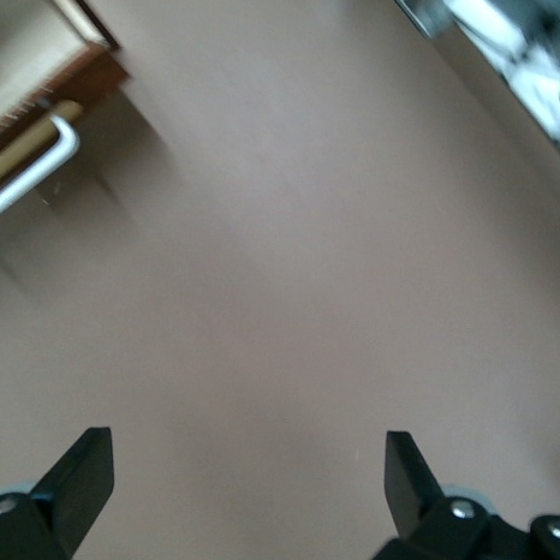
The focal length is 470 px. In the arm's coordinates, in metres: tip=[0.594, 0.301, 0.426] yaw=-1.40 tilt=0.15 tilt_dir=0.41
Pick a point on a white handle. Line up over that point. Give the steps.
White handle: at (63, 150)
Where the gripper would land: (285, 331)
Offset right in the picture ≈ -0.211 m
Offset up in the picture ≈ 0.192 m
Picture right, in the arm's axes = (cos(yaw), sin(yaw)) = (cos(-1.40), sin(-1.40)) = (0.170, -0.985)
Picture up, in the arm's axes = (-sin(yaw), cos(yaw)) = (0.985, 0.170)
Move = offset right × picture right + offset up × picture up = -0.211 × (0.170, -0.985) + 0.192 × (0.985, 0.170) = (0.153, 0.240) m
Target = tip + move = (0.594, 0.301) + (0.153, 0.240) = (0.747, 0.541) m
Distance to move = √(0.153² + 0.240²) = 0.285 m
Lined up already (within 0.02 m)? 0.285 ≥ 0.02, so no
